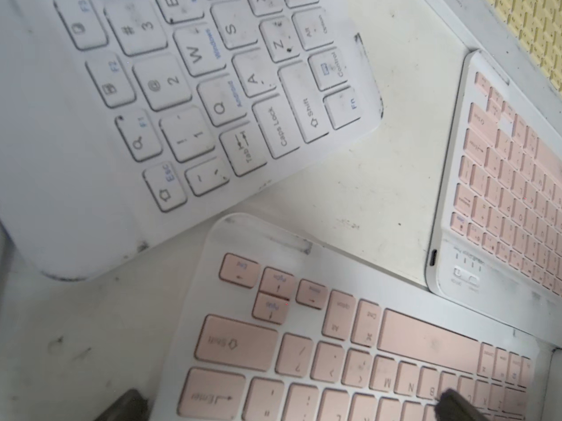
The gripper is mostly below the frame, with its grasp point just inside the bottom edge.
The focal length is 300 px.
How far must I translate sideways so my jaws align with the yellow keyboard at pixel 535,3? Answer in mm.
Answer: right by 188mm
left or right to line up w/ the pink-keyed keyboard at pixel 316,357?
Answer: right
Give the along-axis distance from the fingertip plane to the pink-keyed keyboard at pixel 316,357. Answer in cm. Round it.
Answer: about 3cm
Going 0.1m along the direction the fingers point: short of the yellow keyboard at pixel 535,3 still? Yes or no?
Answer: yes
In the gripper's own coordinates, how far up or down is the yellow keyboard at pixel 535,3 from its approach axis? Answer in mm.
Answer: up by 132mm
